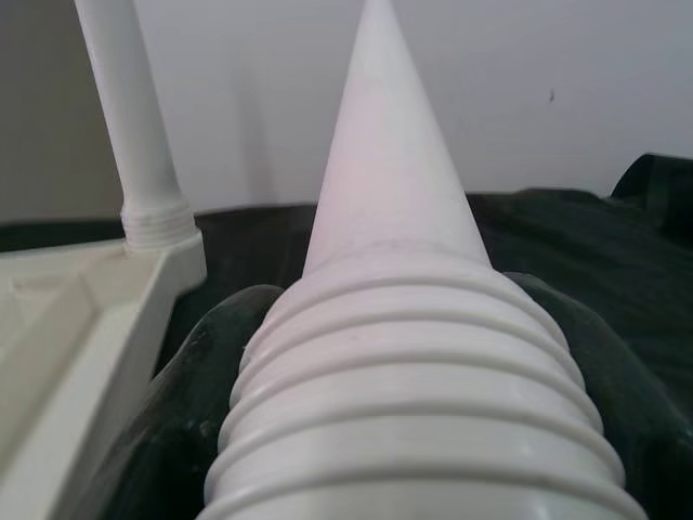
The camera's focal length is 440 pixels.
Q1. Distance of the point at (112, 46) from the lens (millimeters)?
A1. Around 260 millimeters.

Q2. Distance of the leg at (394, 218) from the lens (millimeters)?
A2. Around 74 millimeters.

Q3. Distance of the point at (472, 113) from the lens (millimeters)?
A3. Around 459 millimeters.

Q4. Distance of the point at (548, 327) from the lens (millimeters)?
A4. Around 68 millimeters.

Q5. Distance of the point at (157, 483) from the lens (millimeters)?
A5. Around 62 millimeters.

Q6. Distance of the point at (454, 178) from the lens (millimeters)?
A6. Around 91 millimeters.

